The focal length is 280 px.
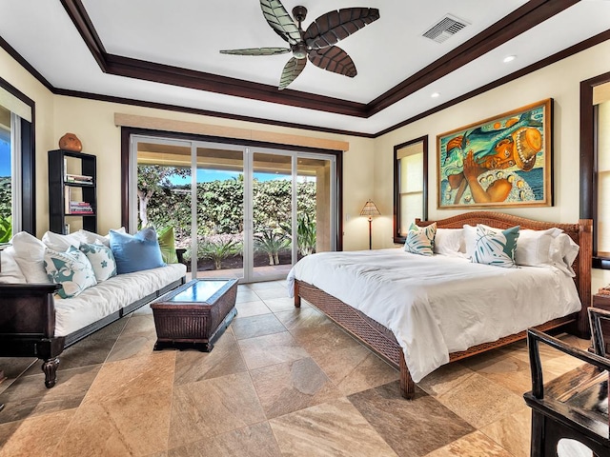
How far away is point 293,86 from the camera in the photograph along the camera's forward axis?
3.82m

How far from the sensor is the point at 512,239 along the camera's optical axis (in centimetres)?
264

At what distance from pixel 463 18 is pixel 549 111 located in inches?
50.9

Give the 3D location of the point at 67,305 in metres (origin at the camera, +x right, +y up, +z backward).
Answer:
(-1.67, -0.54, -1.98)

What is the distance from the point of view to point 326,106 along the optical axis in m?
4.23

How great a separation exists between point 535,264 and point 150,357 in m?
3.36

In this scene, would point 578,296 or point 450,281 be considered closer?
point 450,281

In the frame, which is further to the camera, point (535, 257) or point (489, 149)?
point (489, 149)

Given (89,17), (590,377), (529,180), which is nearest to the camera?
(590,377)

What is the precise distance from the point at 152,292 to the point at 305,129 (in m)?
3.47

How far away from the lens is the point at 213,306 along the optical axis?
2.33 m

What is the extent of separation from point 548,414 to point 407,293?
3.19 feet

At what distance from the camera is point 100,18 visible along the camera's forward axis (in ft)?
8.07

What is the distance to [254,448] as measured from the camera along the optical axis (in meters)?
1.34

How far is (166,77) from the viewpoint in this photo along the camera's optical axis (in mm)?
3326

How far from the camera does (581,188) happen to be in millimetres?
2607

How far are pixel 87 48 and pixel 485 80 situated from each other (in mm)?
4244

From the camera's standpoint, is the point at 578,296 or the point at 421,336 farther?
the point at 578,296

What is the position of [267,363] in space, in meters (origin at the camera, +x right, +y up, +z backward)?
(-0.28, -1.01, -2.12)

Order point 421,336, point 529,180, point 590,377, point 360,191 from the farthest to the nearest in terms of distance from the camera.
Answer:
point 360,191 > point 529,180 > point 421,336 > point 590,377

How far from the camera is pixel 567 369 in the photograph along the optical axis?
2.01 meters

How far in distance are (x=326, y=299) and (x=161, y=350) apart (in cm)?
148

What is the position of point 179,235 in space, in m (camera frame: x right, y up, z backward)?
(-1.90, -0.11, -4.28)
